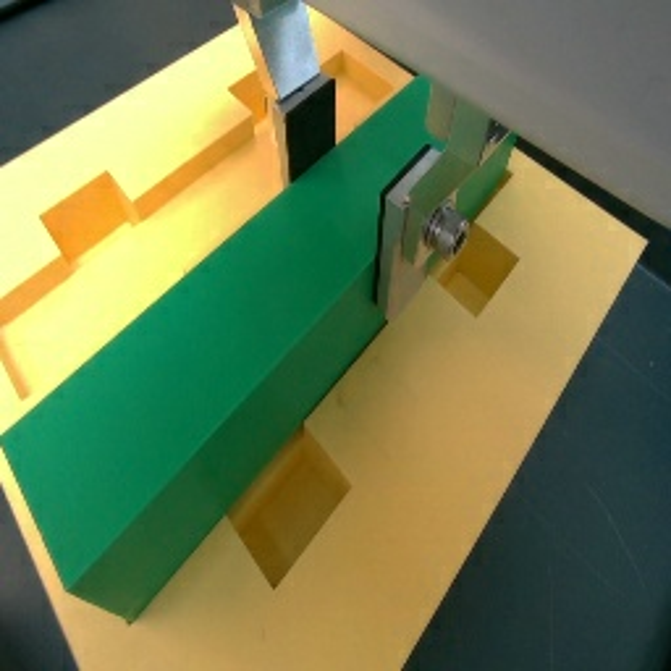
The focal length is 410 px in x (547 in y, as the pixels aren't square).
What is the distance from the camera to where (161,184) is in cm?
18.9

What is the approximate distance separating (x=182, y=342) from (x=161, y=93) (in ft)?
0.504

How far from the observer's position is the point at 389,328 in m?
0.154

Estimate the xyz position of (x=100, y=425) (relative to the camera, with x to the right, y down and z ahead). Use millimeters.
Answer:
(-55, 16, 98)

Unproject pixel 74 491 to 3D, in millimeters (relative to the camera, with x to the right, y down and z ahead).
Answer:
(-57, 26, 91)

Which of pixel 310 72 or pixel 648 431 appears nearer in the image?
pixel 310 72

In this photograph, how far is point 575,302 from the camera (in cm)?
16.0

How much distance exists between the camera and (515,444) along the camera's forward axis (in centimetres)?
13.6

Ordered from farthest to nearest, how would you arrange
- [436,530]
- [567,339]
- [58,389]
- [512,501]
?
[512,501] > [567,339] > [436,530] > [58,389]

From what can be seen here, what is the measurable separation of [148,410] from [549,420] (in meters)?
0.183

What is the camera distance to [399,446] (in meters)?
0.135

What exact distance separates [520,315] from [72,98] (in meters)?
0.326

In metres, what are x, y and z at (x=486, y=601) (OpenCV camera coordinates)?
(0.065, 0.082, 0.166)

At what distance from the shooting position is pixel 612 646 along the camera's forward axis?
0.524 ft

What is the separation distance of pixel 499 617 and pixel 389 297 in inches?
4.47

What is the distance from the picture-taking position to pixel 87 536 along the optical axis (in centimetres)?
8.7

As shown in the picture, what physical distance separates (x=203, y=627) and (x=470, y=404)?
0.099m

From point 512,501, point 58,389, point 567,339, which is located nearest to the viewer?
point 58,389

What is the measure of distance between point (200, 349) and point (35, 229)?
0.120 m

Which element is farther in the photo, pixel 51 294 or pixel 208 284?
pixel 51 294

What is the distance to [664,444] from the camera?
0.195 metres

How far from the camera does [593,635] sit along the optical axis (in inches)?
6.35

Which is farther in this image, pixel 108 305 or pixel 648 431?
pixel 648 431
